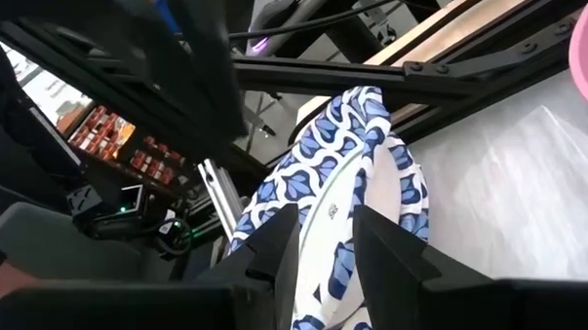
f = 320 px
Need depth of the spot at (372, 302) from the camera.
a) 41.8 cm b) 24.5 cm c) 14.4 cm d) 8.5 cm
d
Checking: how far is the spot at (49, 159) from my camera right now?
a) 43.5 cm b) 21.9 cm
a
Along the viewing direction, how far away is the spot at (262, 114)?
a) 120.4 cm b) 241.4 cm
b
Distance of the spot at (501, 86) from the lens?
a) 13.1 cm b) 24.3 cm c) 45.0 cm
b
